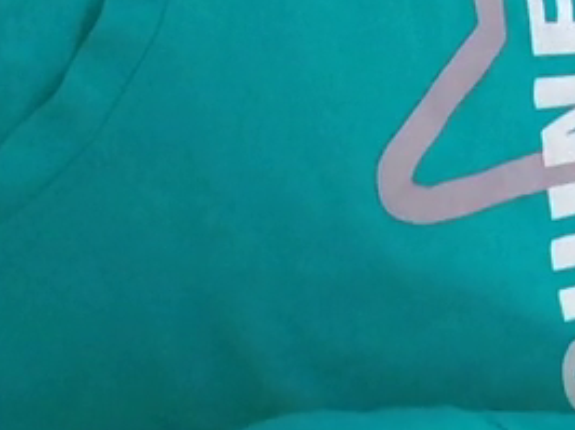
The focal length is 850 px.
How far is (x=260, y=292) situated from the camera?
0.23 metres

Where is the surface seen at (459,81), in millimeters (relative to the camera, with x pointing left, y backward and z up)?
(-52, -258, 41)

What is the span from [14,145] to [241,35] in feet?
0.22

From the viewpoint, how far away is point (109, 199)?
21.3cm

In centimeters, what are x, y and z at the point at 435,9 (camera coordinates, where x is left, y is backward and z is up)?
(-4.4, -25.4, 6.1)

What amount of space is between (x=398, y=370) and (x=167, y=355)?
70 mm

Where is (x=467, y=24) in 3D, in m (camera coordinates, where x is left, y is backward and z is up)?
(-0.055, -0.259, 0.058)

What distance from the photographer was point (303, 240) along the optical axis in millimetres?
236

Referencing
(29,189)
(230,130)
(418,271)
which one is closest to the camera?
(29,189)

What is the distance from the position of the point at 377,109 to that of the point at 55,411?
0.12 m

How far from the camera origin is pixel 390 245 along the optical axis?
247 mm

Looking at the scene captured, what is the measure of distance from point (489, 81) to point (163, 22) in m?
0.10

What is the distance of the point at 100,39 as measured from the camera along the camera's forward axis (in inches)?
8.29

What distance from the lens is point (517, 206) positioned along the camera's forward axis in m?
0.27

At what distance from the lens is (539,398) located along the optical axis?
0.884ft

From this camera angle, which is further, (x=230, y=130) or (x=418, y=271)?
(x=418, y=271)

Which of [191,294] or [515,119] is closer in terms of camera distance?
[191,294]

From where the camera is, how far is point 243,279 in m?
0.23

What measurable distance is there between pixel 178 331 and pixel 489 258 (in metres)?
0.10

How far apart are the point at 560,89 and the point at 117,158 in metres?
0.15

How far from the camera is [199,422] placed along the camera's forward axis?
0.727ft

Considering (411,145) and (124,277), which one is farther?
(411,145)

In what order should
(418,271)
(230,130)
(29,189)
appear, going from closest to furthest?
(29,189) < (230,130) < (418,271)
